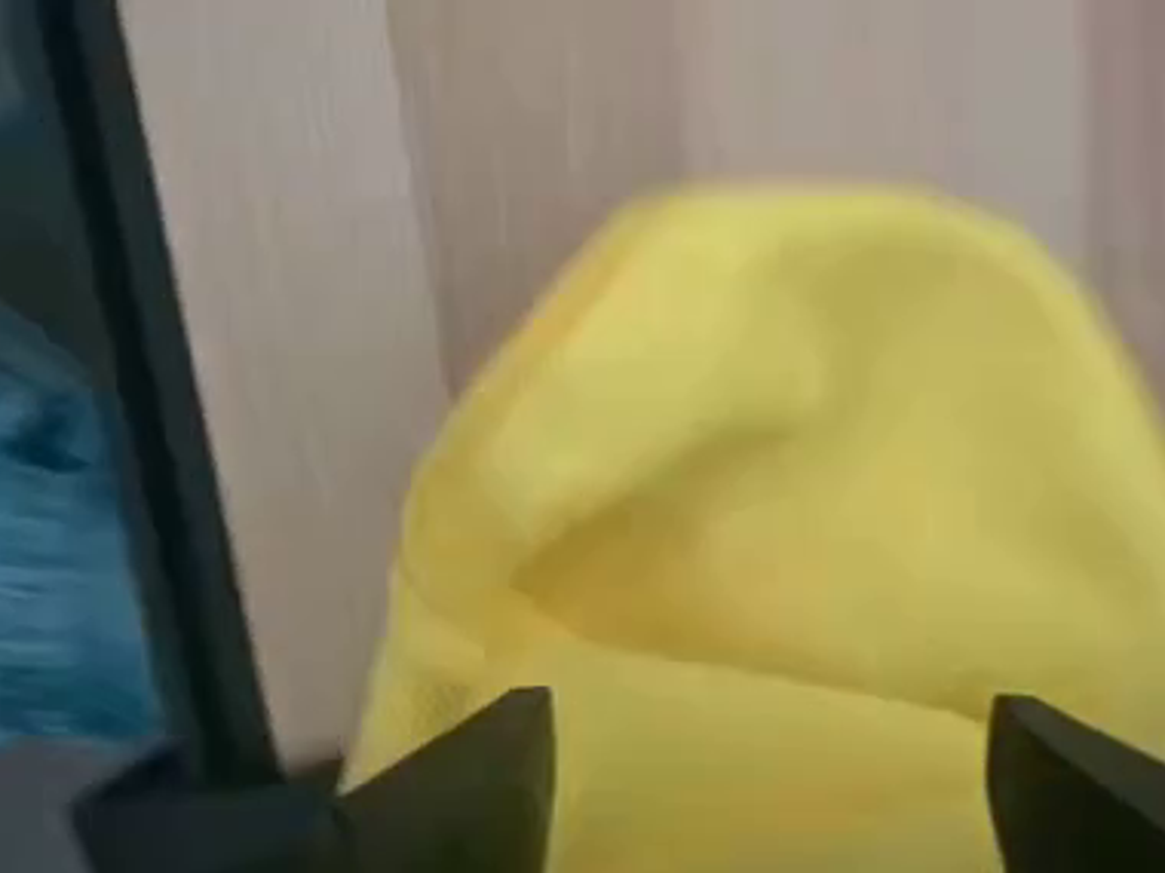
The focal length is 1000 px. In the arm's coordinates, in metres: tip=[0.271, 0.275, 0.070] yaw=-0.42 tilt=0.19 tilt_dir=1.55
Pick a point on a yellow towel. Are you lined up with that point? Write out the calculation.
Yellow towel: at (807, 519)
Where the gripper would land: (778, 600)
Gap right in the image ≈ 0.005 m
Gap up in the image ≈ 0.013 m
Image right, in the arm's axes = (cos(yaw), sin(yaw)) = (cos(-0.42), sin(-0.42)) = (0.913, -0.408)
Image up, in the arm's axes = (-sin(yaw), cos(yaw)) = (0.408, 0.913)
Move = gap right * image right + gap up * image up = 0.005 * (0.913, -0.408) + 0.013 * (0.408, 0.913) = (0.010, 0.010) m
Goal = tip + move = (0.271, 0.275) + (0.010, 0.010) = (0.281, 0.285) m
Distance to move = sqrt(0.010^2 + 0.010^2) = 0.014 m
Lined up (within 0.02 m)? 0.014 < 0.02, so yes
